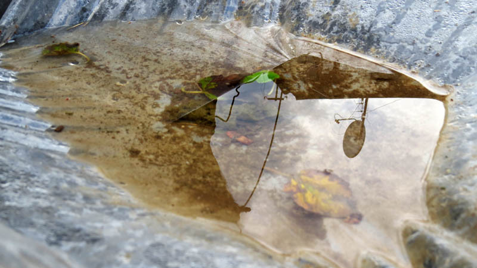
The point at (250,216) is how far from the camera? 11.5 in.
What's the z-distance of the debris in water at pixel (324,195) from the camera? 11.9 in.
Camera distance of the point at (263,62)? 16.4 in.
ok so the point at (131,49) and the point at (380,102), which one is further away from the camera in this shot The point at (131,49).
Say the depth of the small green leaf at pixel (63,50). 16.4 in.
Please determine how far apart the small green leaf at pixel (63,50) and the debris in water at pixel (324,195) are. 10.4 in.
